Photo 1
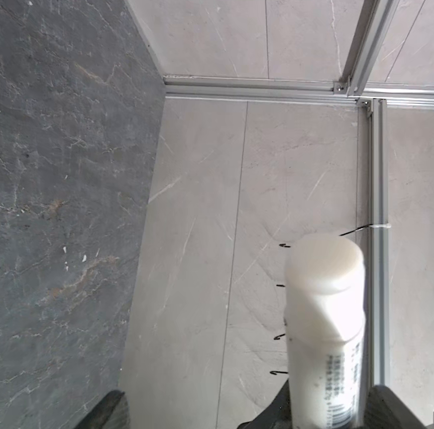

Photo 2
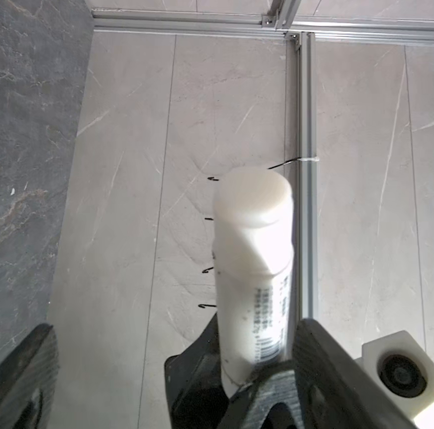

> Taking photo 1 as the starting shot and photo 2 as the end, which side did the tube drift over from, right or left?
right
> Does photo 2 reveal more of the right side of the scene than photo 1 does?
yes
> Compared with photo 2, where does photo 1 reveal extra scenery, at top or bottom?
top
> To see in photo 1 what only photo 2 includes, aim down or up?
down
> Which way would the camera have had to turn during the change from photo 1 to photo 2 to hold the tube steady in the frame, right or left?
left
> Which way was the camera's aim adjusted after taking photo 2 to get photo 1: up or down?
up
